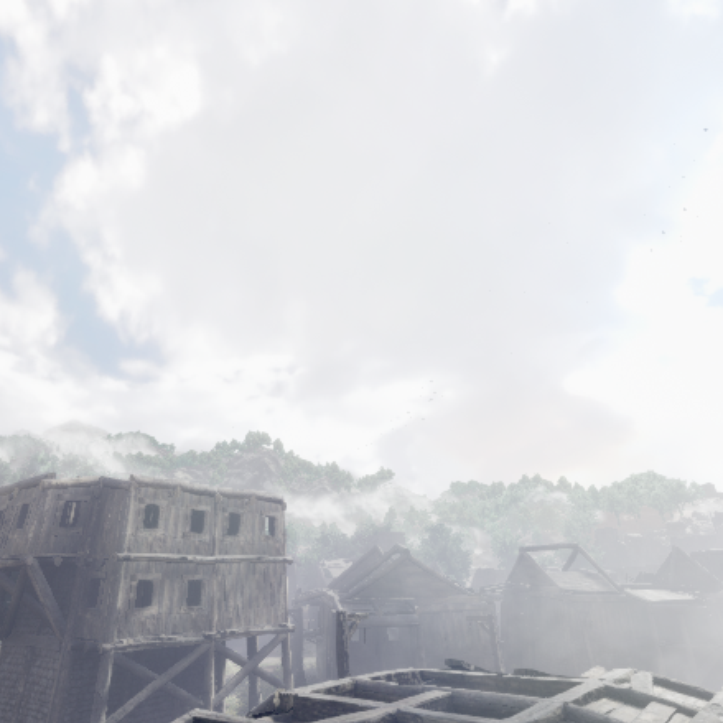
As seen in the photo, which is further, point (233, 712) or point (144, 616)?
point (233, 712)

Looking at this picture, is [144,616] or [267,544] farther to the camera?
[267,544]

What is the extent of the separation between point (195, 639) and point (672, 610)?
3474cm

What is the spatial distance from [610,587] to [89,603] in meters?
37.8

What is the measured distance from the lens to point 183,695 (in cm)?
2105

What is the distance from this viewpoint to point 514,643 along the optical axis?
47.7m

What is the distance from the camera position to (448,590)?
3555cm

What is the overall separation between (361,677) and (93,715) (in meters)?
11.1

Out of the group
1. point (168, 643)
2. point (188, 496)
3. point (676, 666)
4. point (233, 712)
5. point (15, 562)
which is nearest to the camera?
point (15, 562)

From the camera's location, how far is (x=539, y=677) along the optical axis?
13224mm

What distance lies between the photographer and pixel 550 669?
139 feet

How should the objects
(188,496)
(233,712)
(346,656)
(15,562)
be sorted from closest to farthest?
(346,656), (15,562), (188,496), (233,712)

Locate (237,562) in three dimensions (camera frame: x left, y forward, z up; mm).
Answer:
(5775, 24660, -9027)

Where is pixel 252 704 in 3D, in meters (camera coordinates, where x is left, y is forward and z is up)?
(5.29, 26.22, -15.84)

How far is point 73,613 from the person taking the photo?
66.3 ft

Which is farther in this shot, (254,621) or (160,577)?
(254,621)

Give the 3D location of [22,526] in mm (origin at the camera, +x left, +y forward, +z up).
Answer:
(13671, 20885, -6574)

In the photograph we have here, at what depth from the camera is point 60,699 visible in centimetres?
1924

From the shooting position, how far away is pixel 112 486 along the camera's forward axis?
2181cm

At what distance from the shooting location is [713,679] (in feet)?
139

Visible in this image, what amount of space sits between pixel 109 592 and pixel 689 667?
41.4m

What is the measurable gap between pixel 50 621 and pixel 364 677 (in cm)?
1348

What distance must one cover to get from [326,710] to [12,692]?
1748 centimetres
